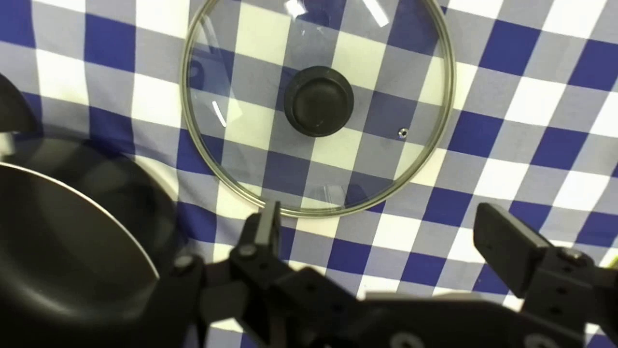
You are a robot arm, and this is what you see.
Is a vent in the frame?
Yes.
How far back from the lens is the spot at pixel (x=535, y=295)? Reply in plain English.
Close to 3.5 inches.
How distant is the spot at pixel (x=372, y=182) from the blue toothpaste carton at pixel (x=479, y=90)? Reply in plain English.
I can't tell, because I don't see any blue toothpaste carton.
